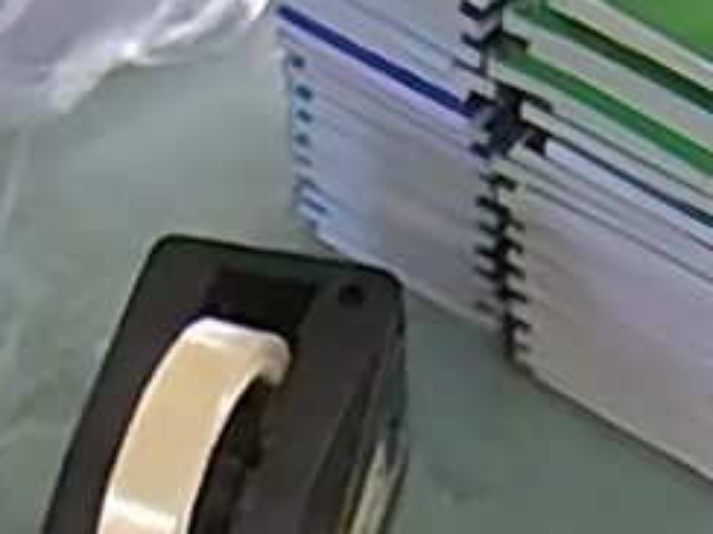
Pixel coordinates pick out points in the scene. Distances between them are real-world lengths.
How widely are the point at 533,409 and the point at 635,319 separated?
0.228 ft

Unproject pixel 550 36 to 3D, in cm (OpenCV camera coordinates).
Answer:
(5.6, -6.6, 50.7)

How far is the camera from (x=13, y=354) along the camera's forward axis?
2.042ft

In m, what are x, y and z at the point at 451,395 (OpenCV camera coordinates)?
(0.032, 0.044, 0.603)

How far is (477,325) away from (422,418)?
0.150ft

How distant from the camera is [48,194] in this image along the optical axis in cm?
67.1

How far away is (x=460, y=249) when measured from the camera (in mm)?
608

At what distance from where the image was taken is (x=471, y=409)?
599 mm

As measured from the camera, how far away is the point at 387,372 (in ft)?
1.70

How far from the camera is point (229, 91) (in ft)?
2.24

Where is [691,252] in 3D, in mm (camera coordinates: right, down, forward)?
(96, -4, 504)

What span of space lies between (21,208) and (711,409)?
0.897 feet

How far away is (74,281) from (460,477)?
0.16 metres

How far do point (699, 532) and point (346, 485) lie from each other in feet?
0.43

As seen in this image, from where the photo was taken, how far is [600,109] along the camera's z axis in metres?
0.50

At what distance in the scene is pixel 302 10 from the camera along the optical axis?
58.4 centimetres

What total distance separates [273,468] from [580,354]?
0.14 meters

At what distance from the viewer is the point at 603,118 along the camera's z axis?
1.652ft
